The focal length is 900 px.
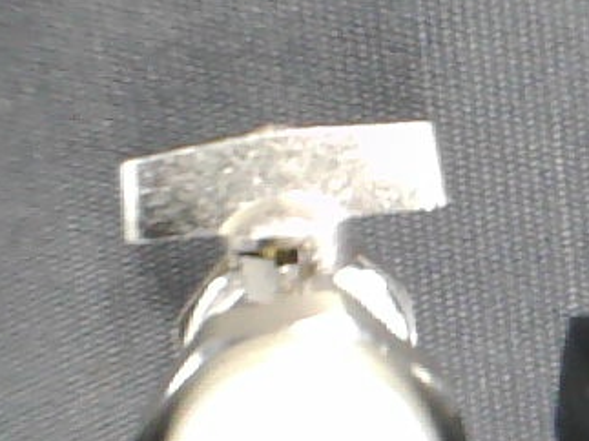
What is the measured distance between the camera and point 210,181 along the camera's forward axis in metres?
0.152

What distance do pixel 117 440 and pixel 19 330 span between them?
28 mm

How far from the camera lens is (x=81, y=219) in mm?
164

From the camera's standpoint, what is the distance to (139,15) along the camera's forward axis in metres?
0.156

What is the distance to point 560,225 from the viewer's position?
16.7 cm

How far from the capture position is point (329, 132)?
15.1cm

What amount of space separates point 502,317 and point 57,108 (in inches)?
3.54

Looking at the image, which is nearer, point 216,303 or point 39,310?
point 216,303

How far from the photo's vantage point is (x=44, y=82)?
159 millimetres

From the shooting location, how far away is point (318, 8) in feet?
0.516

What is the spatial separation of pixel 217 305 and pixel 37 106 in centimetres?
5.2

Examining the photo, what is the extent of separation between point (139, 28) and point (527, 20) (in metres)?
0.069

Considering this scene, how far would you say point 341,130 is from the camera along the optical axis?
151 millimetres

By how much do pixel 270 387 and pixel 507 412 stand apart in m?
0.083

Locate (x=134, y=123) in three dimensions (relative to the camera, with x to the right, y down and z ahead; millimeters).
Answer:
(-29, -18, 161)

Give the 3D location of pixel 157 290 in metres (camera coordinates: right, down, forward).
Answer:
(-0.025, 0.013, 0.168)

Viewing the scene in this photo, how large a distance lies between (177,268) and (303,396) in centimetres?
6.8

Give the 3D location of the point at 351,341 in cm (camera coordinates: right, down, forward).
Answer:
(0.7, 1.4, 10.9)

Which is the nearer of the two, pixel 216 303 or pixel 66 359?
pixel 216 303

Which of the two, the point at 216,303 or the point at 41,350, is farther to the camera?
the point at 41,350

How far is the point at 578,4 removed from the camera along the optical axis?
0.159 metres
